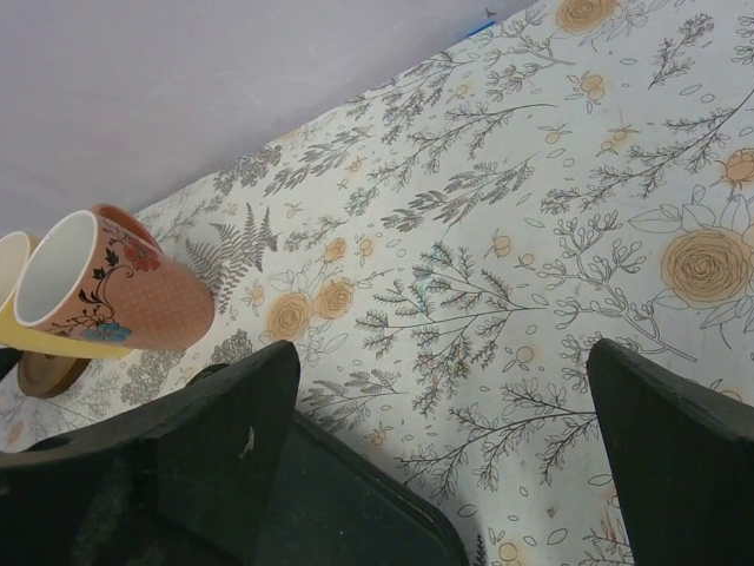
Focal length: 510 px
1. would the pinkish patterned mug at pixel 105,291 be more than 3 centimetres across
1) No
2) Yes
2
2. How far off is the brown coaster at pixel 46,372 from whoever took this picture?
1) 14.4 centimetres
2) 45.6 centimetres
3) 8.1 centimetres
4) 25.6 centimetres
2
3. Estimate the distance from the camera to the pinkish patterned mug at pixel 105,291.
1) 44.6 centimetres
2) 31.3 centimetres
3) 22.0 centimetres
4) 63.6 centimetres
2
